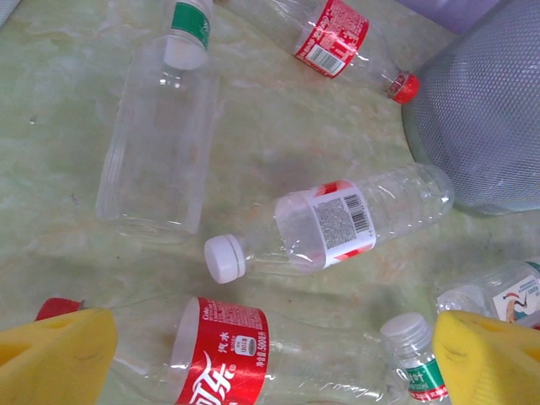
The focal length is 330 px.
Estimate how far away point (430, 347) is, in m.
0.27
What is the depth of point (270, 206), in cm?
24.9
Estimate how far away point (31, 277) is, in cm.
20.9
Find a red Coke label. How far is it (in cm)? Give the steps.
Location: (229, 363)
Endpoints: (194, 351), (267, 367)
Span in pixels = sqrt((267 - 194)**2 + (367 - 351)**2) = 75 px
Physical span ~ 4.4 cm
Depth = focal length * physical span / span in pixels = 330 * 4.4 / 75 = 19.4 cm
